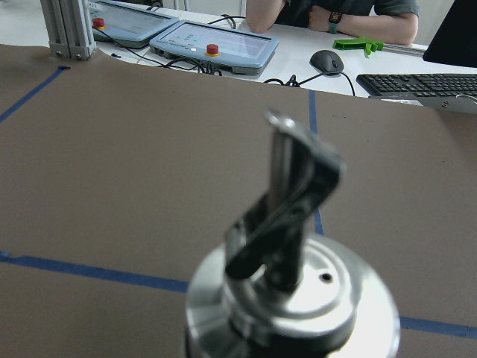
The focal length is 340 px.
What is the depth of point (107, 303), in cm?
26.6
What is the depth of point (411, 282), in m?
0.311
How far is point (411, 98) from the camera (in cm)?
78.1
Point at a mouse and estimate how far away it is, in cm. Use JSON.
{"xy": [325, 60], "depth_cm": 90.1}
